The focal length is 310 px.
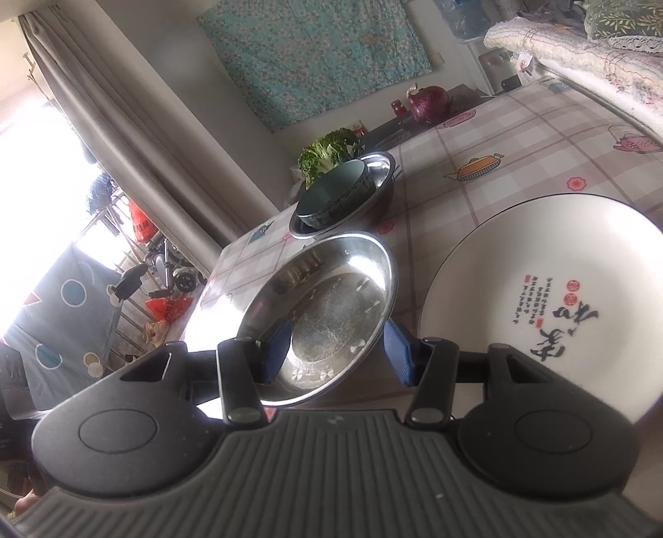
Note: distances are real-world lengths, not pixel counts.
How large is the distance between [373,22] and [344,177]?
177.8 cm

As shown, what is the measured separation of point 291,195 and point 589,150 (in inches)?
74.19

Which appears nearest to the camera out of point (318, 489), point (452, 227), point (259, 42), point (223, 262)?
point (318, 489)

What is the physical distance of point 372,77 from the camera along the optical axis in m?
1.820

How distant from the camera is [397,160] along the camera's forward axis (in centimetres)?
49.1

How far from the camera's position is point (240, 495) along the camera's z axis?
3.4cm

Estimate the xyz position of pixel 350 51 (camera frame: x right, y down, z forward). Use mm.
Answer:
(94, -1310, 1721)

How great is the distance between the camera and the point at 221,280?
58.9 cm

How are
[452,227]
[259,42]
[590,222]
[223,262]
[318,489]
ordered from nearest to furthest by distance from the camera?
[318,489]
[590,222]
[452,227]
[223,262]
[259,42]

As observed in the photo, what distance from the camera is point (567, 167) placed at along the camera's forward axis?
24.3 cm

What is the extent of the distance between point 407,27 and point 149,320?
2828 millimetres

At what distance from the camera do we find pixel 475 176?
33.1 centimetres

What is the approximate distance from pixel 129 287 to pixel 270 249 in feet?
6.054

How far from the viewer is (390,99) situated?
6.278ft

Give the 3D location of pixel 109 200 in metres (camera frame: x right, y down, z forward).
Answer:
(-1.937, -0.437, 2.105)

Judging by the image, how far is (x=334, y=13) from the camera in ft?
5.091

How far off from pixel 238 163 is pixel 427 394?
1873 millimetres

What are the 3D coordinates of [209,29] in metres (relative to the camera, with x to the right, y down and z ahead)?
(-0.906, -1.591, 1.654)

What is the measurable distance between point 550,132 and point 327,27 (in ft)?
6.210

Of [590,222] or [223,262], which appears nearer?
[590,222]

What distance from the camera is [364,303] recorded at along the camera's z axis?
295 mm

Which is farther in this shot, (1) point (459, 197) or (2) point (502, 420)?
(1) point (459, 197)

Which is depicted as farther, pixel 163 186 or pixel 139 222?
pixel 139 222
